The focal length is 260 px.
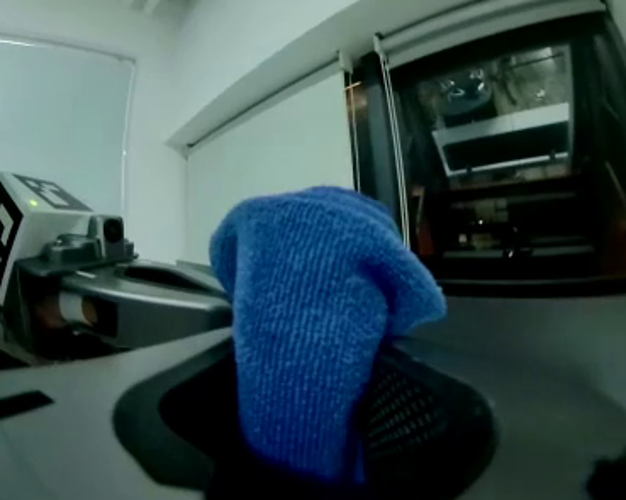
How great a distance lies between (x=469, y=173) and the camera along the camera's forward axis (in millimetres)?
1049

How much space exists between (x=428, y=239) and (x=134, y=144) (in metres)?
1.735

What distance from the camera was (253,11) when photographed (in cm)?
77.7

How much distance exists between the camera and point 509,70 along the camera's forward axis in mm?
657

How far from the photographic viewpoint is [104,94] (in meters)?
1.098

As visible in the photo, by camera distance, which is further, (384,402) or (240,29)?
(240,29)

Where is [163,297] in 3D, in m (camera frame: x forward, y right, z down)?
(0.111, -0.069, 0.024)

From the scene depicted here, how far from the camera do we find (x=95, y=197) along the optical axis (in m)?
1.171

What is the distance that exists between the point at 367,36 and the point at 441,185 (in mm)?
720

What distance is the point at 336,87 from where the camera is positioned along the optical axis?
2.489 feet

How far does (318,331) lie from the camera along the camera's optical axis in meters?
0.070

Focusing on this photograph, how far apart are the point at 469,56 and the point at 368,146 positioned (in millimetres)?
479

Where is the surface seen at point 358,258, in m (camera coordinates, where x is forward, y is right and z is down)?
(0.075, 0.013, 0.003)

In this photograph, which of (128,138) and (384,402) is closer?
(384,402)

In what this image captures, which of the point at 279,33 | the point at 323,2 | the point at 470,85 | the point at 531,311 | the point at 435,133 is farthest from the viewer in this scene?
the point at 435,133

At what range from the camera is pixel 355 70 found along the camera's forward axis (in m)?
0.777

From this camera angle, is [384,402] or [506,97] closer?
[384,402]

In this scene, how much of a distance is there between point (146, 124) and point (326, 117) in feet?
4.181

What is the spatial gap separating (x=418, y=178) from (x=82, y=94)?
1923mm

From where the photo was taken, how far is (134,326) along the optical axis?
0.106 meters

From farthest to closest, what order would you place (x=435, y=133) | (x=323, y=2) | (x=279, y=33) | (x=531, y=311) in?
(x=435, y=133), (x=279, y=33), (x=323, y=2), (x=531, y=311)

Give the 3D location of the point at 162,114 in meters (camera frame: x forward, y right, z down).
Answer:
(1.375, -1.010, -0.862)

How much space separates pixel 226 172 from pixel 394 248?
1.288 meters
